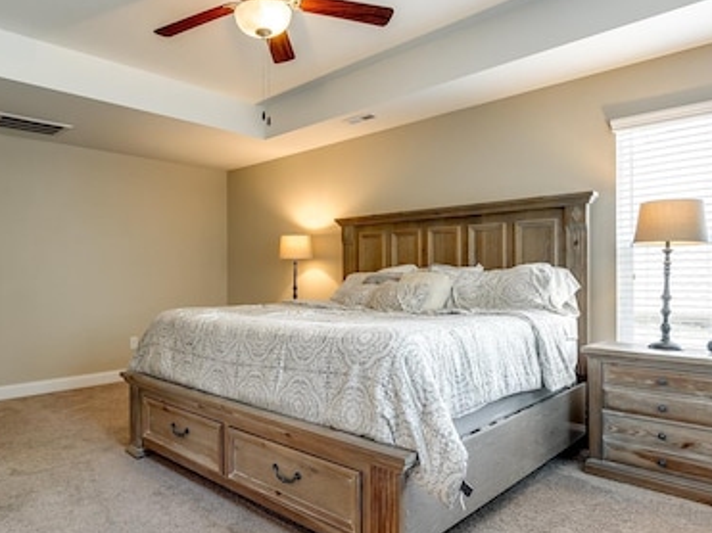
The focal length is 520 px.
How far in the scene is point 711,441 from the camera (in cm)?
278

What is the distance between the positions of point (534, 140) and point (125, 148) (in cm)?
369

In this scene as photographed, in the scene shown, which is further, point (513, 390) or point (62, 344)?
point (62, 344)

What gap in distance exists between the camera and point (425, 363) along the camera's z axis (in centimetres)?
202

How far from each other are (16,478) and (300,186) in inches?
144

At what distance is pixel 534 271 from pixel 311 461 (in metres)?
2.02

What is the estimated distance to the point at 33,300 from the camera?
4.52m

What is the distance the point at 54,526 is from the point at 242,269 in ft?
13.4

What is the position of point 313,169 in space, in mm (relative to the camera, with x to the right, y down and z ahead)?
(-466, -981, 5319)

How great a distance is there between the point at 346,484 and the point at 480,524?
768 mm

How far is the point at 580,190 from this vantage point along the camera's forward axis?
12.3 feet

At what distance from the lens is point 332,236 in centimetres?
520

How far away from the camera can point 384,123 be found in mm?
4570

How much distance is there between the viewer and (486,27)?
11.4 feet

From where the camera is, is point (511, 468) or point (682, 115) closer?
point (511, 468)

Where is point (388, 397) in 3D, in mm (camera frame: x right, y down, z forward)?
(106, 490, 1974)

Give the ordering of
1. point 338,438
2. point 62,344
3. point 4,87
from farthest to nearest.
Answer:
point 62,344 > point 4,87 > point 338,438

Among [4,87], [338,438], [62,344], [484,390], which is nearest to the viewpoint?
[338,438]

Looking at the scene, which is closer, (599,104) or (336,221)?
(599,104)

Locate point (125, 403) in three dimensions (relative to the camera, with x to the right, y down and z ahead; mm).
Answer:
(-2012, 1192, 4278)

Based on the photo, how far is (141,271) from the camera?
17.6 ft

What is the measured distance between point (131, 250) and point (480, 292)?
3646mm

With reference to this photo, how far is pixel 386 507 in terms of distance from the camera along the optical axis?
6.16 ft
